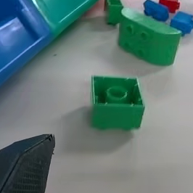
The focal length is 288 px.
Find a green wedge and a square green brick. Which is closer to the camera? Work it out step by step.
Green wedge: pixel (149, 35), depth ≈ 24.4 cm
Square green brick: pixel (117, 100), depth ≈ 17.7 cm
Compare the depths: 17.7 < 24.4
Closer to the camera: square green brick
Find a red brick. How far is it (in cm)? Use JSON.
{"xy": [170, 1], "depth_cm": 34.1}
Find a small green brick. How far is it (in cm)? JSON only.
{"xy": [112, 9], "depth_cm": 28.9}
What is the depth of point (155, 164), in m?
0.172
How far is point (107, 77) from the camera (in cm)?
19.0
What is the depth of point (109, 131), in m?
0.187
